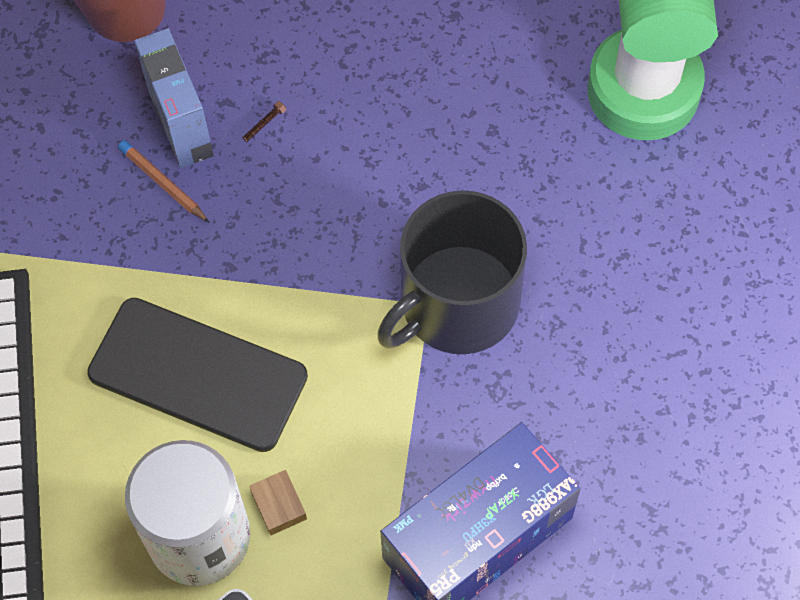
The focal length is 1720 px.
the bolt located at x=265, y=120 camera depth = 1.37 metres
the bolt located at x=265, y=120–the phone located at x=198, y=374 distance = 0.22 metres
the pencil located at x=161, y=179 → the box located at x=480, y=520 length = 0.39 metres
direct distance the point at x=364, y=178–the point at x=163, y=520 = 0.35 metres
Euclidean the point at x=590, y=254–the point at x=143, y=322 = 0.35 metres
depth at the pencil located at x=161, y=179 = 1.34 metres
camera-to-box located at x=480, y=520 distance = 1.16 metres
